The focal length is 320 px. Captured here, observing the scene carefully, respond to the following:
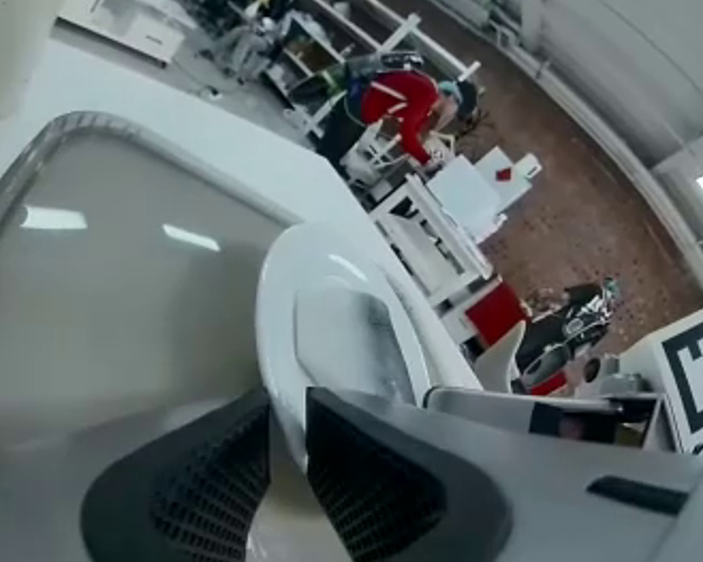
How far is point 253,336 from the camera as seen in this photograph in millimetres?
157

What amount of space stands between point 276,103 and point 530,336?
3.865 m

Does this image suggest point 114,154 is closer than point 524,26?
Yes

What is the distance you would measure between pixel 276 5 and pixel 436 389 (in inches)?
169.65

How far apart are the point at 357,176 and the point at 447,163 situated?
1944mm

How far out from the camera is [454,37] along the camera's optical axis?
10.898 ft

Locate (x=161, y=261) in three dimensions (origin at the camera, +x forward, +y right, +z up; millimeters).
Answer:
(133, -87, 7)

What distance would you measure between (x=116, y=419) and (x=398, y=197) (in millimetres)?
1579

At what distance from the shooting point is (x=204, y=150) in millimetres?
218

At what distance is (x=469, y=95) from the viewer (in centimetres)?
170.8

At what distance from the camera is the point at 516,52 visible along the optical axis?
115.07 inches

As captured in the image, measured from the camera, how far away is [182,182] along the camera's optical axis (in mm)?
173

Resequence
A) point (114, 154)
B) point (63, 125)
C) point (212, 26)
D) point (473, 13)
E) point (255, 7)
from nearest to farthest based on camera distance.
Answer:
point (63, 125), point (114, 154), point (255, 7), point (473, 13), point (212, 26)

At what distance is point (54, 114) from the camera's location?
112 mm

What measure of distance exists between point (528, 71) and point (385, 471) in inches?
165.14

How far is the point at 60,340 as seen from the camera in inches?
3.18

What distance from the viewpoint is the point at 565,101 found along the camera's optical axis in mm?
2894

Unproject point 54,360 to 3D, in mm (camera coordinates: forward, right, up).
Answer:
(77, -91, -29)

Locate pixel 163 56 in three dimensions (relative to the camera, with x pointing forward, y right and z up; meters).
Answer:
(1.728, -1.327, 1.611)

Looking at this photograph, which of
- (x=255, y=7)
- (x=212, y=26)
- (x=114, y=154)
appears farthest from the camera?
(x=212, y=26)

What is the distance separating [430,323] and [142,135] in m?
0.370

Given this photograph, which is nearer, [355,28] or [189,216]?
[189,216]

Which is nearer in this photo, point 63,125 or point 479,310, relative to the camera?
point 63,125
